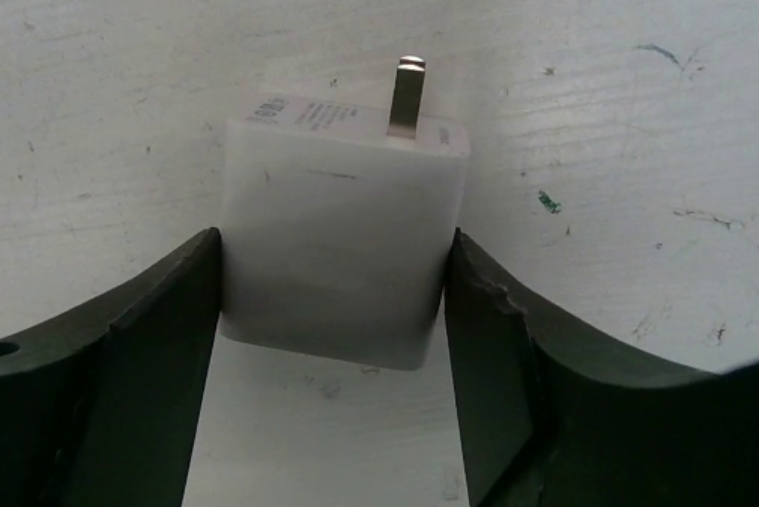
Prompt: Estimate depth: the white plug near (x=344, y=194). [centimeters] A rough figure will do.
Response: About 13 cm

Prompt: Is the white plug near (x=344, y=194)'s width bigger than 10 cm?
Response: No

